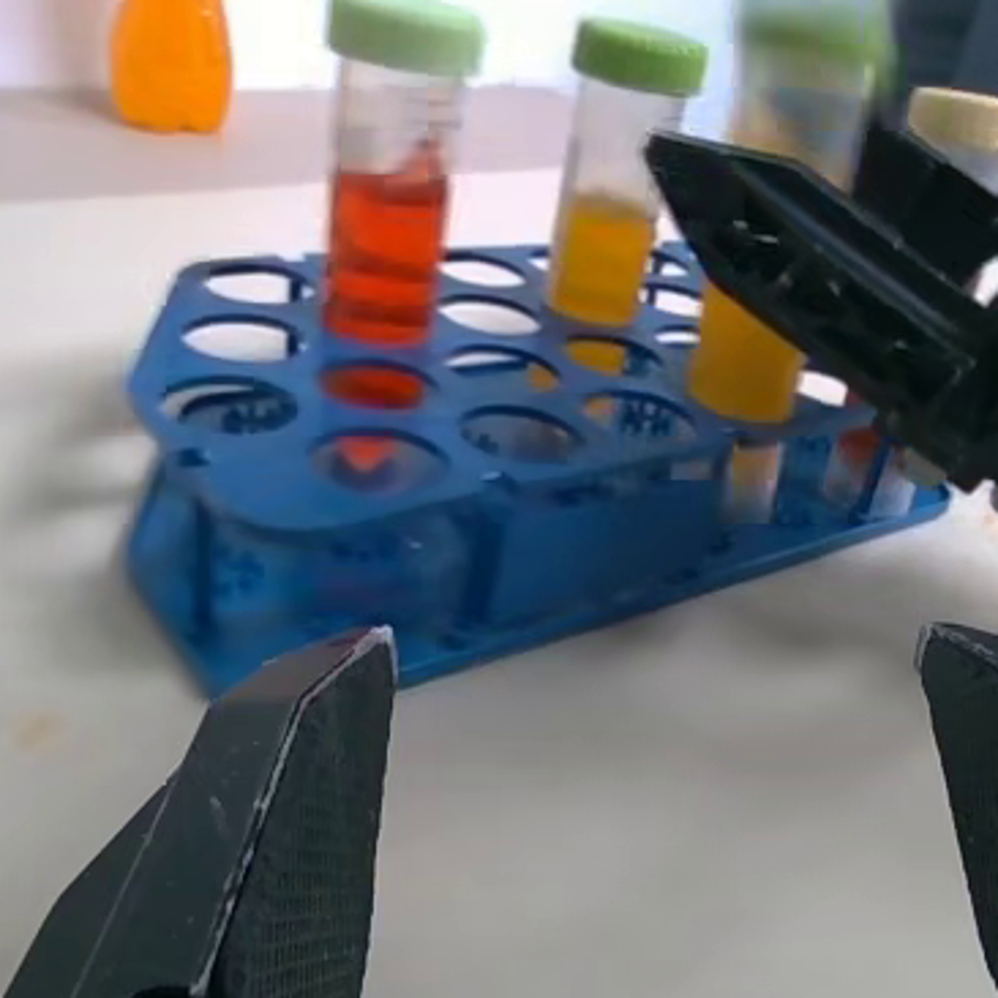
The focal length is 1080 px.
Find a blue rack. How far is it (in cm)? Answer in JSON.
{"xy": [508, 513], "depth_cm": 22.4}
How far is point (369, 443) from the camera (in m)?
0.22
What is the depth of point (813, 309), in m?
0.21
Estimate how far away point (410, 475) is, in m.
0.21
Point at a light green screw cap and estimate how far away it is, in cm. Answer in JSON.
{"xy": [773, 34], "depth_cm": 22.8}
